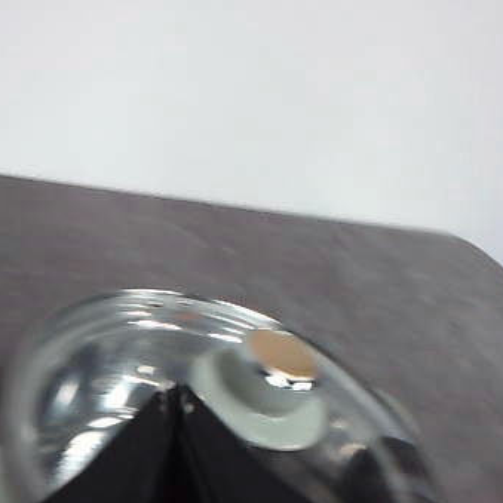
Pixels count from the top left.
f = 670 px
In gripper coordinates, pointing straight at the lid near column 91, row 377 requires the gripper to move down.
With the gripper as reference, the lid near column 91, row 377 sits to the left.
